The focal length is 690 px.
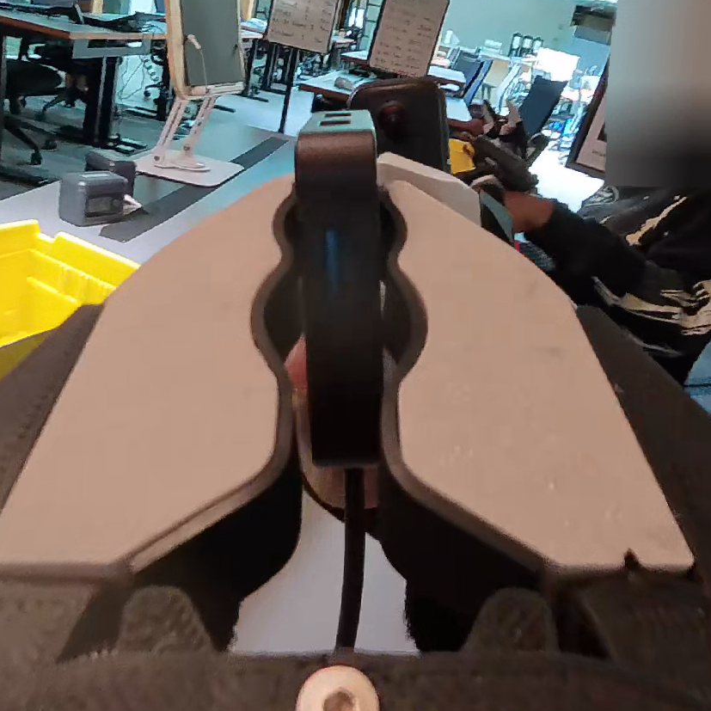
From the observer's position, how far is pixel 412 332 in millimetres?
95

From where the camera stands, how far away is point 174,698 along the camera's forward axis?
0.181 feet

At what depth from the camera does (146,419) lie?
0.261ft

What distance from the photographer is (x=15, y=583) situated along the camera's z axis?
0.215ft

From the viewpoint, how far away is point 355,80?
10.784 ft

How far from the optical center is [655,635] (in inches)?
2.53

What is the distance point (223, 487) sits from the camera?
73 millimetres
